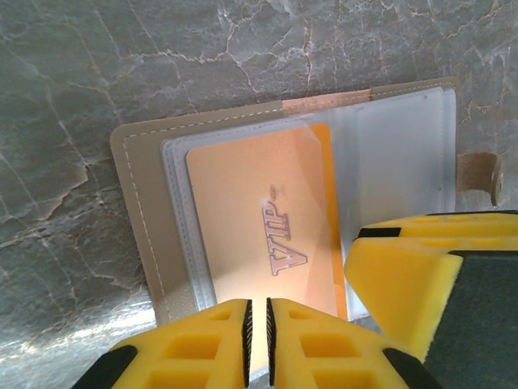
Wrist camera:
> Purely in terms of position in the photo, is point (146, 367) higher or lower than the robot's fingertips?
lower
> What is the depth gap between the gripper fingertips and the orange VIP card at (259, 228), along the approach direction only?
0.031 metres
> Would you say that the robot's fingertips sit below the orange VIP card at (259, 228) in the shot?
yes
